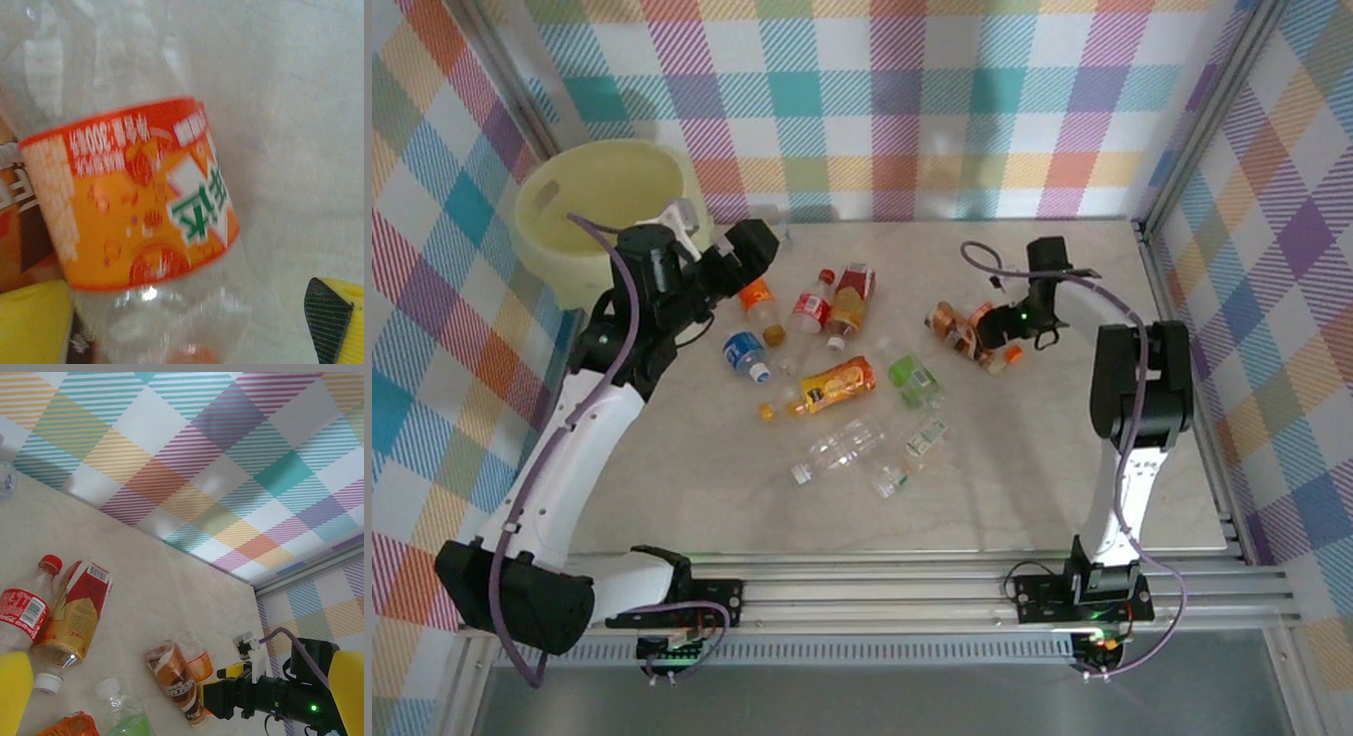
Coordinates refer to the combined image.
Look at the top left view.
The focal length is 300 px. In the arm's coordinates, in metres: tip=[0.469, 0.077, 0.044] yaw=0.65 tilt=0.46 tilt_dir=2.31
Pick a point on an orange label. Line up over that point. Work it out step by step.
Orange label: pixel (133, 220)
Spot straight below the gripper: (190, 268)
Error right in the picture ≈ -0.011 m
Error up in the picture ≈ 0.027 m
Picture right, in the arm's axes = (cos(yaw), sin(yaw)) = (cos(0.65), sin(0.65)) = (0.796, 0.605)
Picture up, in the arm's axes = (-sin(yaw), cos(yaw)) = (-0.605, 0.796)
Move = error right · picture right + error up · picture up = -0.011 · (0.796, 0.605) + 0.027 · (-0.605, 0.796) = (-0.025, 0.015) m
New position = tip + move = (0.469, 0.077) + (-0.025, 0.015) = (0.444, 0.092) m
Length of the move = √((-0.025)² + 0.015²) = 0.029 m
Lined up before moving (within 0.02 m)? 0.029 ≥ 0.02, so no
